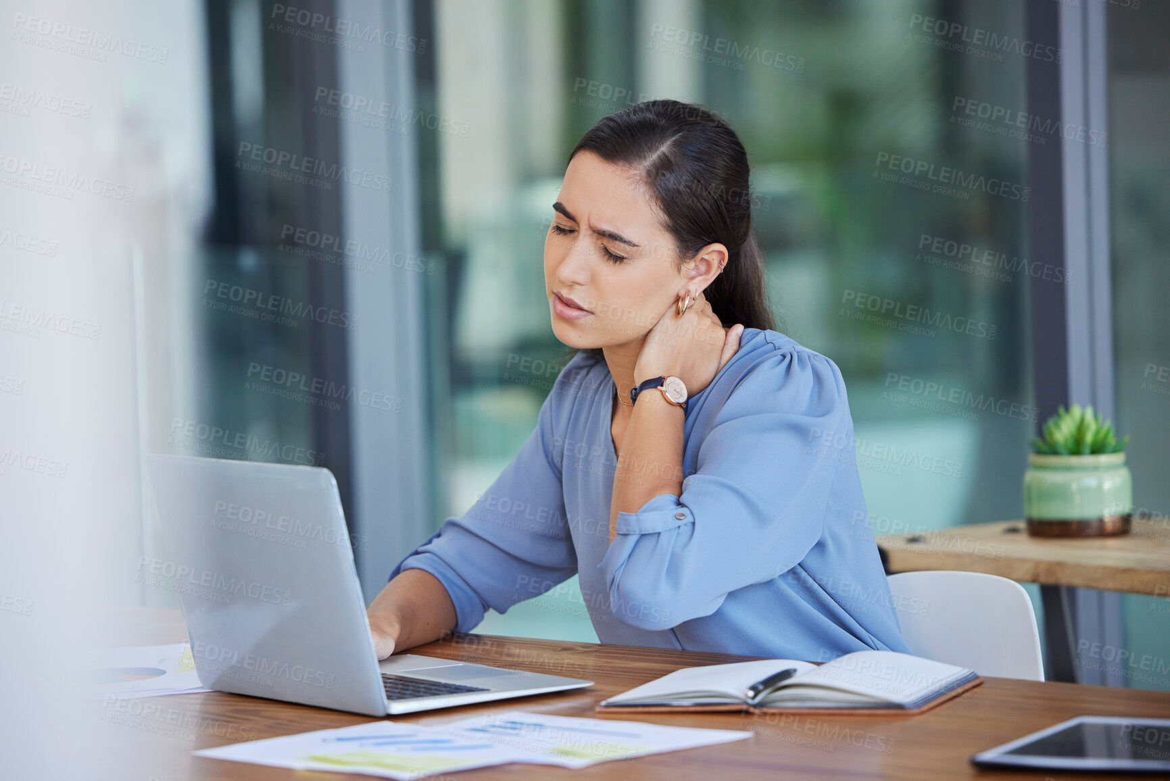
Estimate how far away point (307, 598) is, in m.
2.491
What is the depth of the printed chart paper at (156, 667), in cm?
263.0
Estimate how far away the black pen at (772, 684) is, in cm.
248.4
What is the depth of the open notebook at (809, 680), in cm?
248.9
